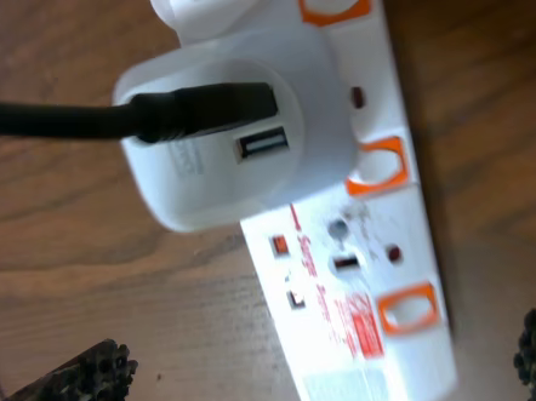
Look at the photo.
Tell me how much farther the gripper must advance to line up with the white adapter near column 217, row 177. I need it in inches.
1.1 inches.
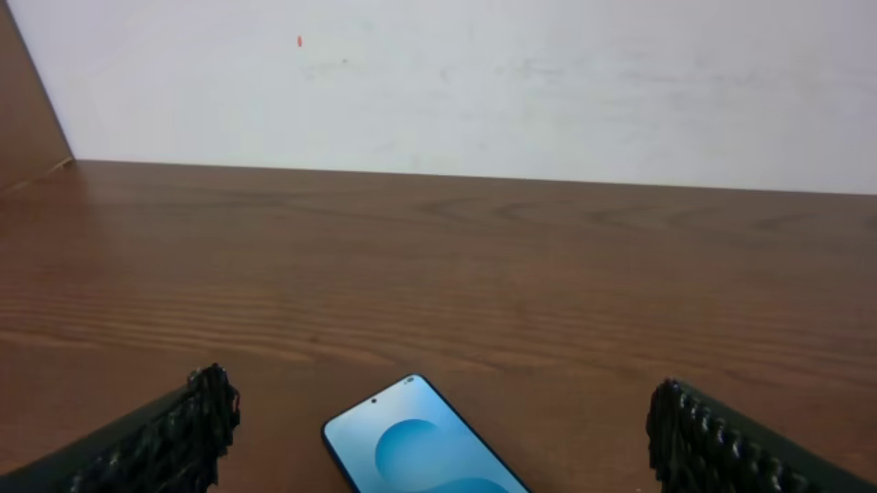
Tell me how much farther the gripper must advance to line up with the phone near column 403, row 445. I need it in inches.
4.2 inches.
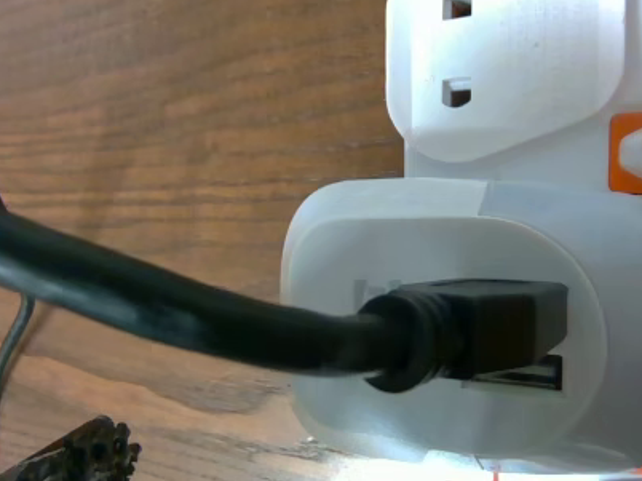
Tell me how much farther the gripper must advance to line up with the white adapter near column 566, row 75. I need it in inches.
1.3 inches.
